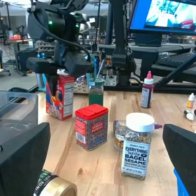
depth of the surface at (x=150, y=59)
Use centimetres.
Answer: 103.9
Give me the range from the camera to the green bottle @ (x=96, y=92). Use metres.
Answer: 0.530
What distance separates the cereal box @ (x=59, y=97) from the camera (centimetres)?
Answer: 50.9
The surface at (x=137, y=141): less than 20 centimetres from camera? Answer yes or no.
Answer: no
